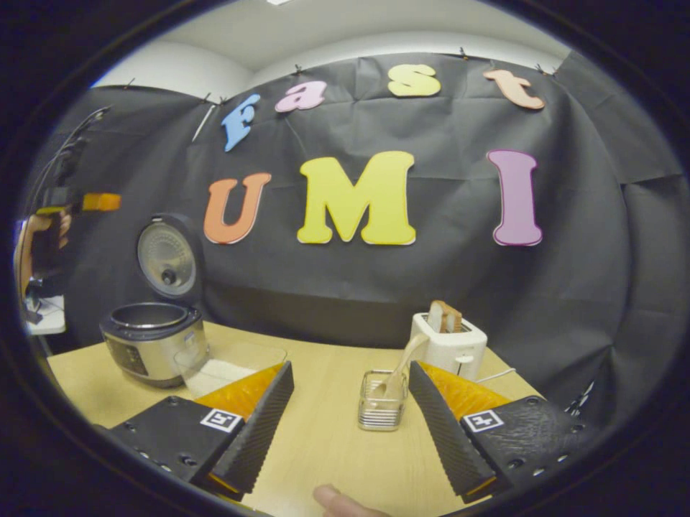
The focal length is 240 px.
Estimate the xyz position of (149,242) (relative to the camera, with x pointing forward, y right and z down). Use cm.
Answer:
(42.1, -46.6, -5.9)

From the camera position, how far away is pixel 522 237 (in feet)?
1.707

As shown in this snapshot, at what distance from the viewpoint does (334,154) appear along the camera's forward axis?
2.362 ft

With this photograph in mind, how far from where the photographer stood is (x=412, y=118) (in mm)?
647

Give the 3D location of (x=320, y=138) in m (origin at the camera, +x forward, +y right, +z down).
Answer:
(0.747, -0.088, -0.487)

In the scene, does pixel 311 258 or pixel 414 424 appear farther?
pixel 311 258

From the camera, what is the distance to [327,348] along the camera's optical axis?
2.128ft

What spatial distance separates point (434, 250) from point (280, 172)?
59.6 cm

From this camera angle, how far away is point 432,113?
0.627 m

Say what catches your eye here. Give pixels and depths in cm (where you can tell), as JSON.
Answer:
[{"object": "wooden spoon", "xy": [399, 370]}, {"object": "wooden table", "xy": [323, 459]}, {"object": "wire chopstick holder", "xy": [382, 409]}, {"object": "white toaster", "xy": [449, 348], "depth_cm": 35.2}]

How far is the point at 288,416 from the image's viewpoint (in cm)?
31.8

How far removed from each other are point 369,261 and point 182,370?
1.802 ft

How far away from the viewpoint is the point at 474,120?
0.572 m

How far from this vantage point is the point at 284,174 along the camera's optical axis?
30.44 inches

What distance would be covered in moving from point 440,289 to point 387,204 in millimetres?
301

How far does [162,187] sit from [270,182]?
65.7cm

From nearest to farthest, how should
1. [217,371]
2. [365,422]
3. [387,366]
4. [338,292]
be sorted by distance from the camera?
[365,422]
[217,371]
[387,366]
[338,292]

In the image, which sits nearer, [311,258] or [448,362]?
[448,362]
